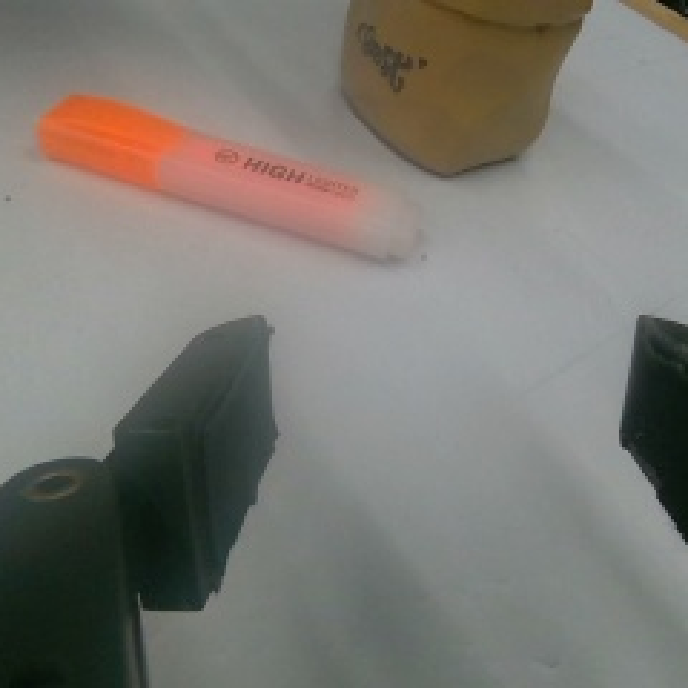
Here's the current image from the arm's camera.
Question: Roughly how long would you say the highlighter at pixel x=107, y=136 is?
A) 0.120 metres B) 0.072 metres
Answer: A)

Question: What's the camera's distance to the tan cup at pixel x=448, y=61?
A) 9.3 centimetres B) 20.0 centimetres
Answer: B)

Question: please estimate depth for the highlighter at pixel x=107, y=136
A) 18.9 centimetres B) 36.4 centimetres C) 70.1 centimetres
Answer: A)

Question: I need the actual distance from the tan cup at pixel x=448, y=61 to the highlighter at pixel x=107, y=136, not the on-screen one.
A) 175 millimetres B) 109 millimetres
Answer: B)

